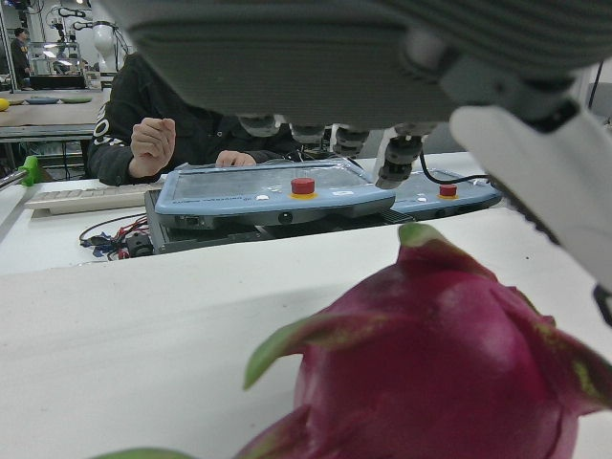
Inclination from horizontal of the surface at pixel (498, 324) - 17 degrees
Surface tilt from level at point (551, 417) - 66 degrees
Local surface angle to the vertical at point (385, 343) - 44 degrees
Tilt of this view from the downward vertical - 68 degrees
